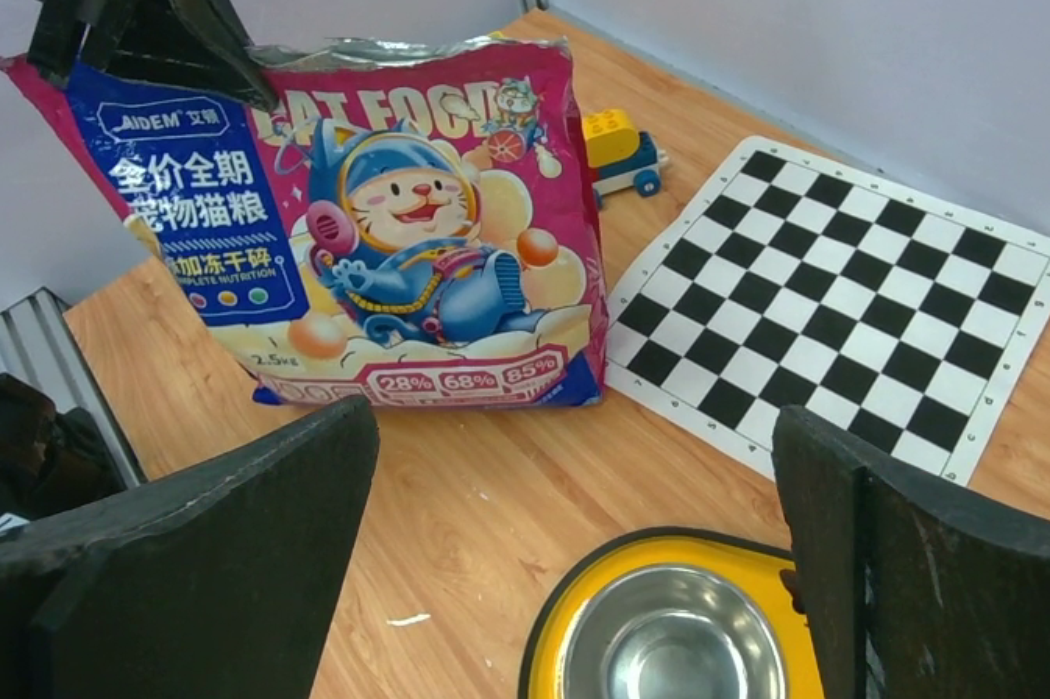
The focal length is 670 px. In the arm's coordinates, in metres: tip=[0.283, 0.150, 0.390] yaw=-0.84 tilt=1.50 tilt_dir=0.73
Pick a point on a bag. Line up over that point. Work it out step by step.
Bag: pixel (368, 227)
Spot straight below the gripper: (657, 677)
Offset right in the image ≈ -0.156 m
Offset up in the image ≈ 0.223 m
Image right, in the arm's axes = (cos(yaw), sin(yaw)) = (cos(-0.84), sin(-0.84)) = (0.667, -0.745)
Image up, in the arm's axes = (-sin(yaw), cos(yaw)) = (0.745, 0.667)
Move = offset right · image right + offset up · image up = -0.156 · (0.667, -0.745) + 0.223 · (0.745, 0.667) = (0.062, 0.265) m
New position = tip + move = (0.283, 0.150) + (0.062, 0.265) = (0.345, 0.415) m
Distance to move = √(0.062² + 0.265²) = 0.272 m
Already lined up (within 0.02 m)? 0.272 ≥ 0.02, so no
